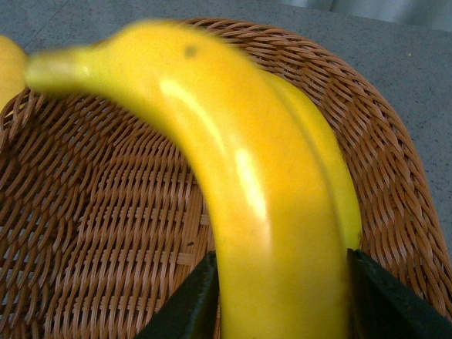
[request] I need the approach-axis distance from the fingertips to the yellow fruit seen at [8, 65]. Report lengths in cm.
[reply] 18.5 centimeters
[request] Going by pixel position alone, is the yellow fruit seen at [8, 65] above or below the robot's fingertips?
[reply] above
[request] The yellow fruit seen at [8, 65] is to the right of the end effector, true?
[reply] no
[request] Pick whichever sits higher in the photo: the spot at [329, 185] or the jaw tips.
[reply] the spot at [329, 185]
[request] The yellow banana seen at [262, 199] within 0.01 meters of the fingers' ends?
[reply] no
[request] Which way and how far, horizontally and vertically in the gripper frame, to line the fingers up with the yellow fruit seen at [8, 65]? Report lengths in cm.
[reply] 20.1 centimeters left, 3.3 centimeters up
